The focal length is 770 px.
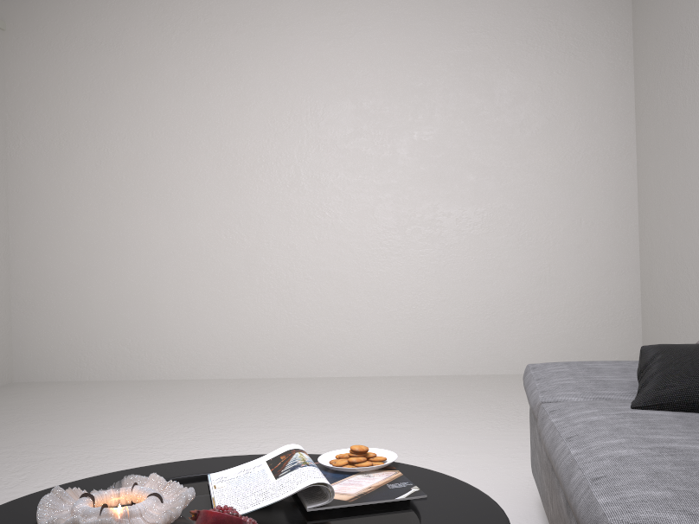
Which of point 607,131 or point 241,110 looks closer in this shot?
point 607,131

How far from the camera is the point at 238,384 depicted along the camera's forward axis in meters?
5.89

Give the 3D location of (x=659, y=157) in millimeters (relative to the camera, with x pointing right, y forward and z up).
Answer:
(2101, 5115, 706)

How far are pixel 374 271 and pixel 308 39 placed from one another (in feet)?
6.30

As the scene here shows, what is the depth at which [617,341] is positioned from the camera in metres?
5.79

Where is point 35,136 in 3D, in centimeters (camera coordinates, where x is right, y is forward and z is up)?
(-259, 644, 104)

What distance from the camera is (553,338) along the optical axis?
5850 mm

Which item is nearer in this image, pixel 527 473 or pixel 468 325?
pixel 527 473

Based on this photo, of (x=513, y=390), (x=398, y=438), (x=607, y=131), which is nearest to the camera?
(x=398, y=438)

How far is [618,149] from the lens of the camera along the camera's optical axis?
19.0 ft

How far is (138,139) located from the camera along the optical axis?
20.7 feet

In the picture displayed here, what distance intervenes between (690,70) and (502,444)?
2.47 meters

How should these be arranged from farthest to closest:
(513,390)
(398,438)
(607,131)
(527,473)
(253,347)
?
(253,347)
(607,131)
(513,390)
(398,438)
(527,473)

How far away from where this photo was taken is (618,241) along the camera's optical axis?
5.78 m

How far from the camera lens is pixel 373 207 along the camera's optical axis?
6048 mm

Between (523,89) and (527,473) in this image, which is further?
(523,89)

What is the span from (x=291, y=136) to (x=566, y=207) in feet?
7.32

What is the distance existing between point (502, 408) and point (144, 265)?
324cm

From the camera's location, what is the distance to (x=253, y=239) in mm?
6180

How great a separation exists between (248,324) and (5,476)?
9.50 feet

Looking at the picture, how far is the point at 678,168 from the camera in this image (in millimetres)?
4685

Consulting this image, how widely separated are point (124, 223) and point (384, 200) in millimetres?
2141

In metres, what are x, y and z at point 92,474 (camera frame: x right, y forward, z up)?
(-1.12, 3.39, -0.93)
